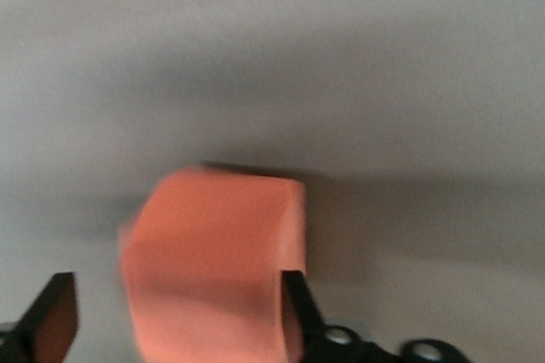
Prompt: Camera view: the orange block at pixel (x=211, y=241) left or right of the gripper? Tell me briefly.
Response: Right.

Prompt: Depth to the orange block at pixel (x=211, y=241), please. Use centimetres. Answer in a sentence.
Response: It's roughly 17 cm from the lens.

